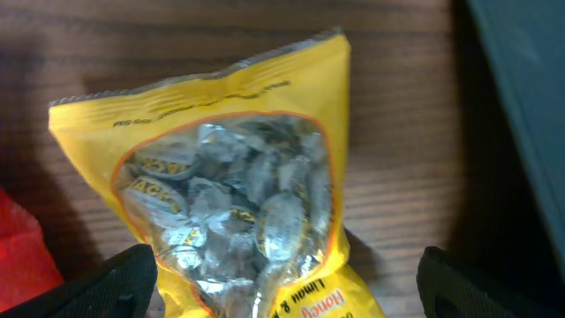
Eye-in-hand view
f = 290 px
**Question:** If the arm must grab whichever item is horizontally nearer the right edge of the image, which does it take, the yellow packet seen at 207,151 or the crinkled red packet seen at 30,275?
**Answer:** The yellow packet.

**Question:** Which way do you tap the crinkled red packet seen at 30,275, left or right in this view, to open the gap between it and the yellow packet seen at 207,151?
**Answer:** Left.

